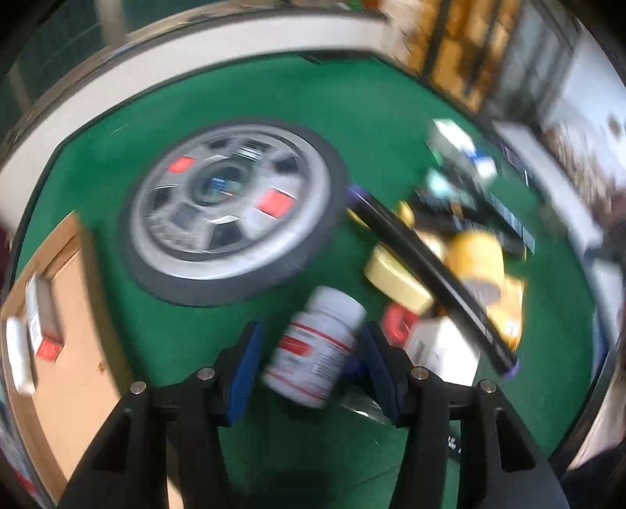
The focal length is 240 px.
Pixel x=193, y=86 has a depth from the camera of 282 millimeters.
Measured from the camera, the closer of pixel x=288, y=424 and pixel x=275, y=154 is pixel x=288, y=424.
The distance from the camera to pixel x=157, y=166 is 187 millimeters.
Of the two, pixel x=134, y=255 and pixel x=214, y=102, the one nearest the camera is pixel x=134, y=255.
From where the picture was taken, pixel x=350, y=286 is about 144 millimeters away.
